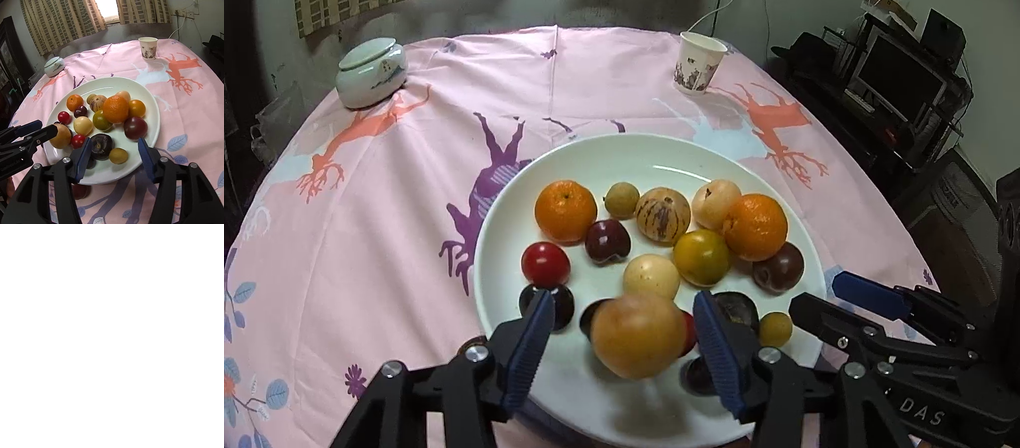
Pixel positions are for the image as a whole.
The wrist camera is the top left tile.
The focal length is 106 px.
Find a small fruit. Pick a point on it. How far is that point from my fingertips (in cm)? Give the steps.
Where the fingertips would meet: at (116, 141), depth ~ 12.9 cm
Small fruit: at (118, 155), depth ~ 14.8 cm
Ahead = object depth - fingertip depth = 14.8 - 12.9 = 1.9 cm
Right of the fingertips ~ 0.3 cm
Down from the fingertips ~ 2.7 cm
Distance = sqrt(ahead**2 + right**2 + down**2) = sqrt(1.9**2 + 0.3**2 + 2.7**2) = 3.3 cm
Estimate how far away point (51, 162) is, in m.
0.16
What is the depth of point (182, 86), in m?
0.23
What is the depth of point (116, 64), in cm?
38.5
